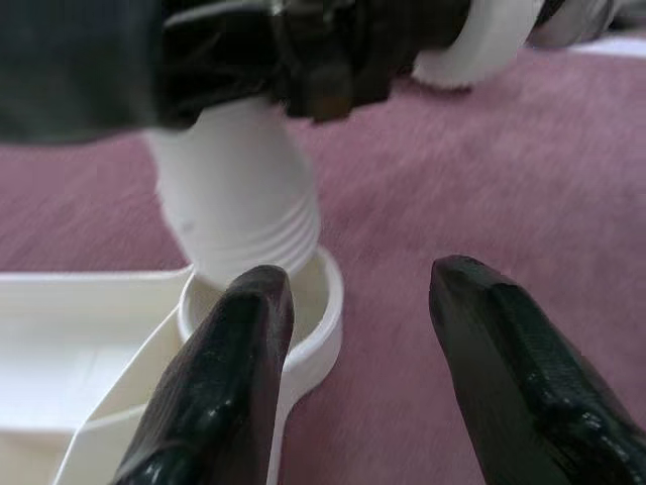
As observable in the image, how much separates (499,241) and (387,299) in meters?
0.088

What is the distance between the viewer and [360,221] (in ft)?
0.894

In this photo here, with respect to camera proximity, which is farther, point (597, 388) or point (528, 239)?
point (528, 239)

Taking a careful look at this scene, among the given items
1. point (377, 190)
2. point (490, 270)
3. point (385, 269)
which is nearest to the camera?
point (490, 270)

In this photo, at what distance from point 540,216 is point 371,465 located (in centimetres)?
19.1

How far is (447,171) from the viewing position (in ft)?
0.996

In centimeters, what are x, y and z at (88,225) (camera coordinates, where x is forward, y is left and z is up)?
(28.2, 16.5, 1.0)

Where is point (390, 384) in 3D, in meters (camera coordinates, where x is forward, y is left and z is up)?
(0.174, -0.026, -0.061)

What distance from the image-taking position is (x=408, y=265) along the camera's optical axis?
0.787ft

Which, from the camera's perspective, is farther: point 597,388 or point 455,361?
point 455,361

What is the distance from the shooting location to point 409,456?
15.5 cm

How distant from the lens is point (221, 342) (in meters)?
0.064

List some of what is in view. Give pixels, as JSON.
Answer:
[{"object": "corner socket", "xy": [302, 314]}]

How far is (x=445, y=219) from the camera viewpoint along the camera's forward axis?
0.882 feet

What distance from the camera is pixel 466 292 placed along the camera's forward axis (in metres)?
0.079

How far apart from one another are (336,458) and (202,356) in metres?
0.118

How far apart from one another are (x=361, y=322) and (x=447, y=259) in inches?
4.13

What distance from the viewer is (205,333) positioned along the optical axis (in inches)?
2.63
